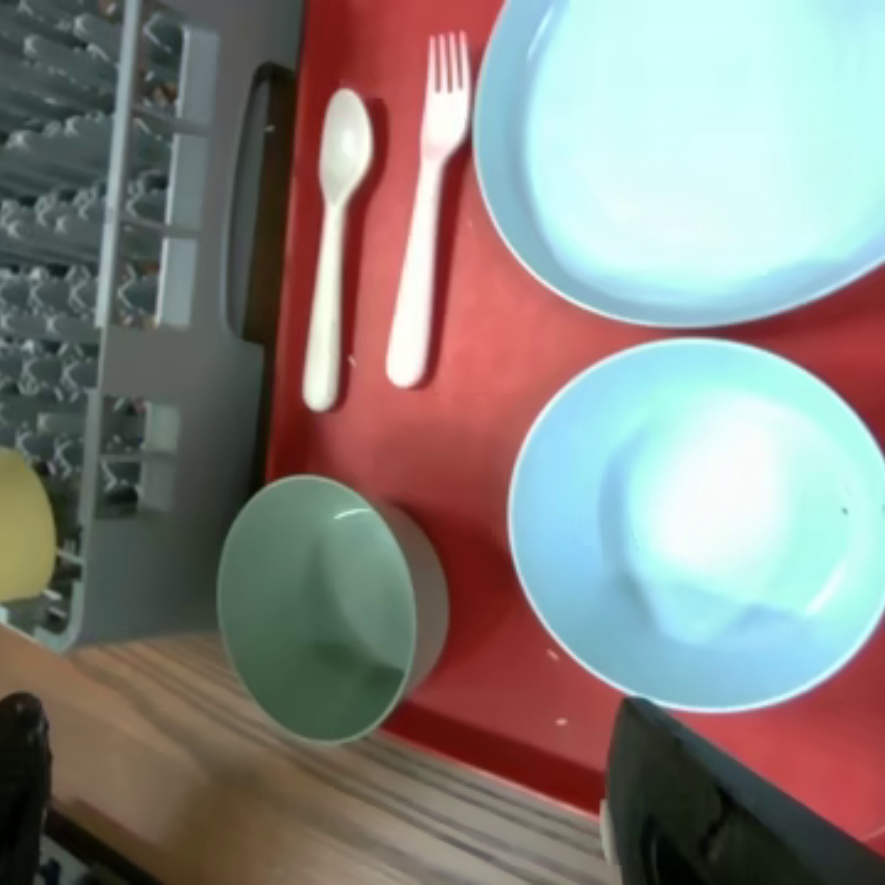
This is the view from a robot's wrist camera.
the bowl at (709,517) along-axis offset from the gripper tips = 18.3 centimeters.
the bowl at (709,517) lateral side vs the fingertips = Right.
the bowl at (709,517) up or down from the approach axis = Down.
